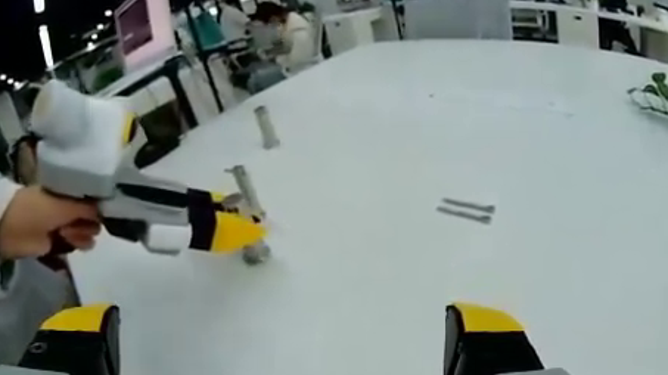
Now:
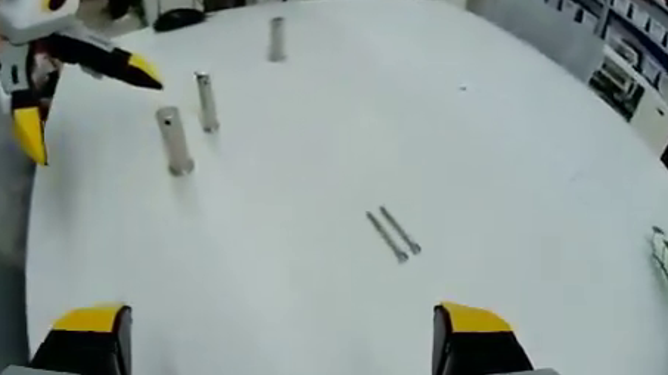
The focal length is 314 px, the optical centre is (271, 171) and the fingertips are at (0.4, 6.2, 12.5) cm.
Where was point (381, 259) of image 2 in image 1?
[473, 230]
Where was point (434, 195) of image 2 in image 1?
[473, 171]
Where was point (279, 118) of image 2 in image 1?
[314, 183]
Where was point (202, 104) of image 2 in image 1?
[247, 194]
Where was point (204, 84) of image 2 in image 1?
[241, 176]
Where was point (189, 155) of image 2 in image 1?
[261, 241]
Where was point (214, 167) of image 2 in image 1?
[287, 245]
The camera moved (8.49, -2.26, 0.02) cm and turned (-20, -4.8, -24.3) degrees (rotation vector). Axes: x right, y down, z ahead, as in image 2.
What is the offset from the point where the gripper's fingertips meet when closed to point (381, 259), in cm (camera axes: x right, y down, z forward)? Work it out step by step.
In image 1: (473, 230)
Lens distortion: too large to triangulate
Estimated depth ≈ 21.9 cm
Right of the camera ≈ 8.2 cm
Down from the camera ≈ 6.5 cm
Offset = (right, down, depth) - fingertips = (8.2, 6.5, 21.9) - (0.4, 6.2, 12.5) = (7.8, 0.3, 9.4) cm
Is that point where the fingertips would close? no
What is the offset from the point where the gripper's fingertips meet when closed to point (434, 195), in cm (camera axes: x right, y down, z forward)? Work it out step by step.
In image 1: (473, 171)
Lens distortion: too large to triangulate
Estimated depth ≈ 26.2 cm
Right of the camera ≈ 15.0 cm
Down from the camera ≈ 2.2 cm
Offset = (right, down, depth) - fingertips = (15.0, 2.2, 26.2) - (0.4, 6.2, 12.5) = (14.6, -4.0, 13.7) cm
Is that point where the fingertips would close? no
